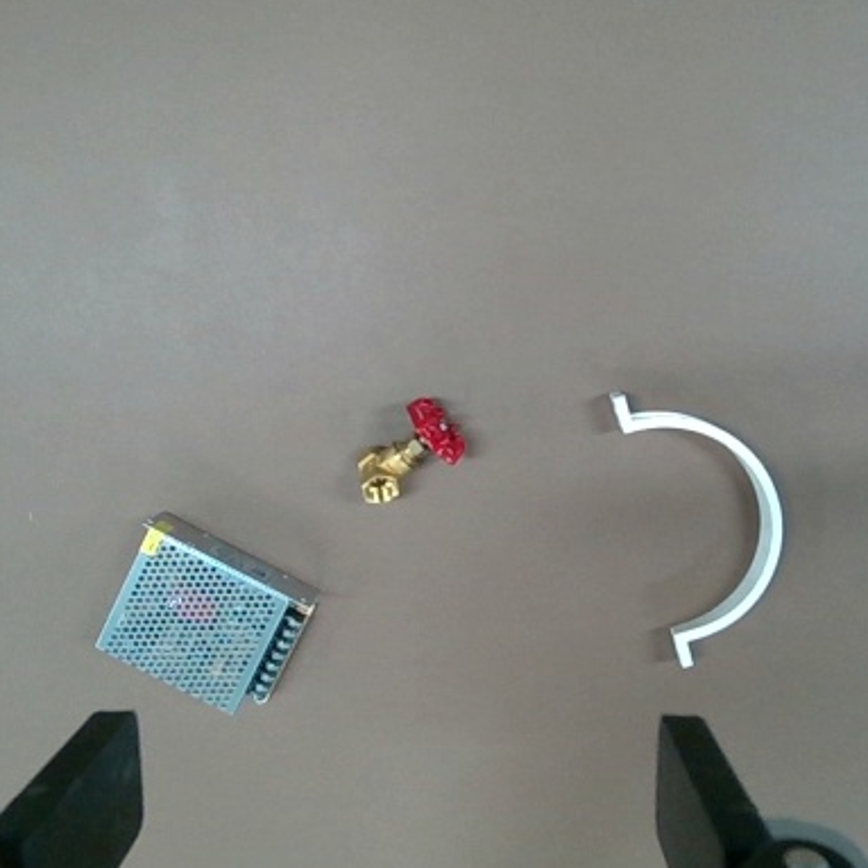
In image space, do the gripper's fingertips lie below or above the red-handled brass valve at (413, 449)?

below

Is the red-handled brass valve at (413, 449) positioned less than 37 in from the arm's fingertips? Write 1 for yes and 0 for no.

1

